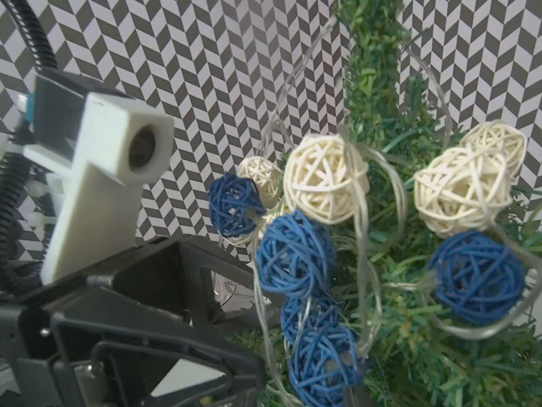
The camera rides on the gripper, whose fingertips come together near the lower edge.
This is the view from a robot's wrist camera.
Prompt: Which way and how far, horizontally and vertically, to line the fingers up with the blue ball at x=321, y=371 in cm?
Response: right 1.3 cm and up 0.7 cm

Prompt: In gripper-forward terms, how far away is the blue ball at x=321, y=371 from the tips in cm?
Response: 0.6 cm

